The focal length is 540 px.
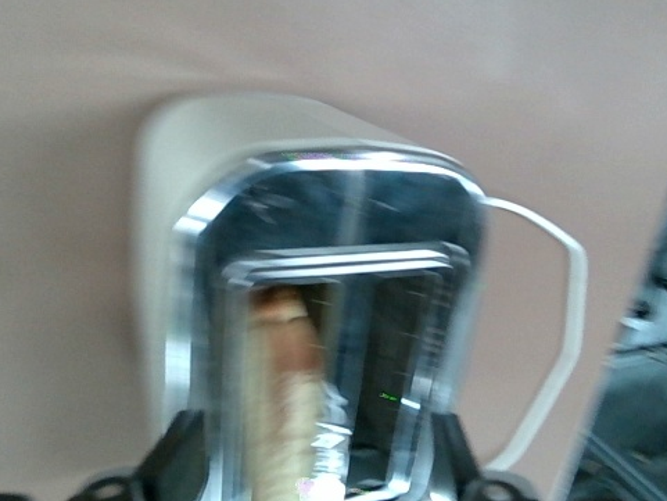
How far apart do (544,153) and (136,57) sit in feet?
1.178

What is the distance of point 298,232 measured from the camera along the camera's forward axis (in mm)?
222

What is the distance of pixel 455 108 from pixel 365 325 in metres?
0.253

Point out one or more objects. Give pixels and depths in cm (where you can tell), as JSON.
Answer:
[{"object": "white cord", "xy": [577, 310]}, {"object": "bread", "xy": [283, 405], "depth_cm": 24.4}]

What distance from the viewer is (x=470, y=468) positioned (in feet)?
0.404

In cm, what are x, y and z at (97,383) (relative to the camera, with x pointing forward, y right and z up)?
(40.7, -17.5, -9.9)

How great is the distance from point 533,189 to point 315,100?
24.1cm

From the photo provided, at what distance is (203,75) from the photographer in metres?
0.353

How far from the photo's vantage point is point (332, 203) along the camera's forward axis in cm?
22.3

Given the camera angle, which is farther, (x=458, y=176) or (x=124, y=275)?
(x=124, y=275)

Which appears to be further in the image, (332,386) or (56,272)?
(56,272)

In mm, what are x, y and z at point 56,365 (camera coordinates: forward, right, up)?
(389, -196, -82)

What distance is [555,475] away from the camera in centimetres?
72.1

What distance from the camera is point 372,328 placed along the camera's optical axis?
0.854 ft

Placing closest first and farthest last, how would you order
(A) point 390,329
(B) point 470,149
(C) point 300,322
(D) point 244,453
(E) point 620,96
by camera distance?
1. (C) point 300,322
2. (D) point 244,453
3. (A) point 390,329
4. (B) point 470,149
5. (E) point 620,96

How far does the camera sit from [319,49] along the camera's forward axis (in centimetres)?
37.5

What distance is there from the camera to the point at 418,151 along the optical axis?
23.8 centimetres

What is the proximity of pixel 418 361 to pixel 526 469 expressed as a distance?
0.500 metres
